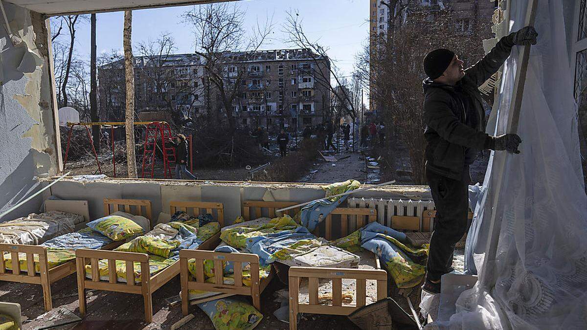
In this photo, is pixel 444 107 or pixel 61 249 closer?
pixel 444 107

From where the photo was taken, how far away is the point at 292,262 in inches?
141

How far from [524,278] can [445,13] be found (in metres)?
10.3

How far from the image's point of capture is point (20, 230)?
15.4 feet

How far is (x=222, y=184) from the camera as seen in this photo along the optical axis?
5.08 meters

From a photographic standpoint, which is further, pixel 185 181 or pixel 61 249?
pixel 185 181

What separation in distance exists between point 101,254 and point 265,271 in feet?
4.71

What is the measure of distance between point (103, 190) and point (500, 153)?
4972 millimetres

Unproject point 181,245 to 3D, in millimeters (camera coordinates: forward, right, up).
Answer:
(4148, -1168, -843)

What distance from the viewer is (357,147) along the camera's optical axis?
2133cm

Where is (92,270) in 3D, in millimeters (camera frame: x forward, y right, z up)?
(3539, -1794, -942)

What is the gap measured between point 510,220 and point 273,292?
2.37 meters

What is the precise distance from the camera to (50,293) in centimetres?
368

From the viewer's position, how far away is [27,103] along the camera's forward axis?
563 centimetres

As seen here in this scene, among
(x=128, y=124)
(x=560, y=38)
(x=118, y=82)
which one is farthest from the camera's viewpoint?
(x=118, y=82)

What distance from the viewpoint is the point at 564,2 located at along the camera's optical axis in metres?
2.24

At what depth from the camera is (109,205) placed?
17.7 feet

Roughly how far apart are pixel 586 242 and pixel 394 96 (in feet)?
24.9

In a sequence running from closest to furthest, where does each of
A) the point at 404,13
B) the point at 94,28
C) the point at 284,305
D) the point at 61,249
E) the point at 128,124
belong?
1. the point at 284,305
2. the point at 61,249
3. the point at 128,124
4. the point at 404,13
5. the point at 94,28

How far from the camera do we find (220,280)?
3.39 metres

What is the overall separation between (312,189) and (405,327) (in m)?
2.09

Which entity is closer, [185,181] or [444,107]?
[444,107]

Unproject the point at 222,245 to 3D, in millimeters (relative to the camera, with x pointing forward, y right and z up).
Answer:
(4125, -739, -838)
